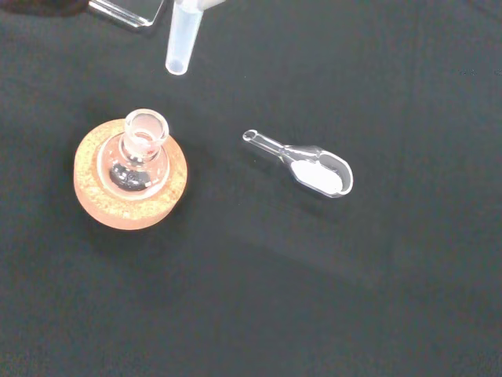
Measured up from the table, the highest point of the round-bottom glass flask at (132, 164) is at 3 inches.
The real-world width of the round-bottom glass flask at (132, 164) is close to 2 inches.
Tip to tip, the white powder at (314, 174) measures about 2 inches.
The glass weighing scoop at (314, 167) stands 1 inch high.
